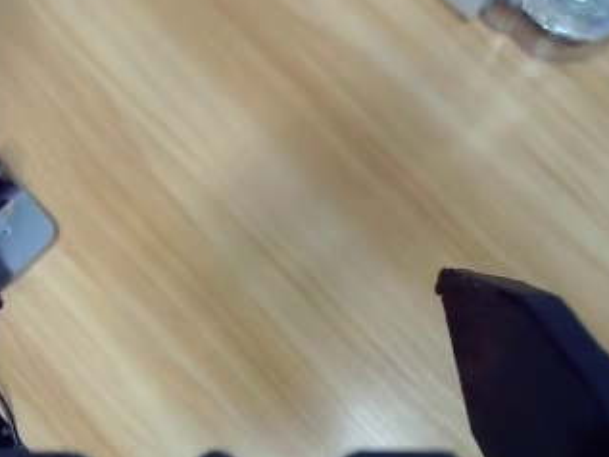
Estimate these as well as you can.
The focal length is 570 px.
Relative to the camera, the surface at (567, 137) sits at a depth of 14.5 in.
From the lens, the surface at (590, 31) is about 13.7 in away.
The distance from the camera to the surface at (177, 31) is 15.2 in.
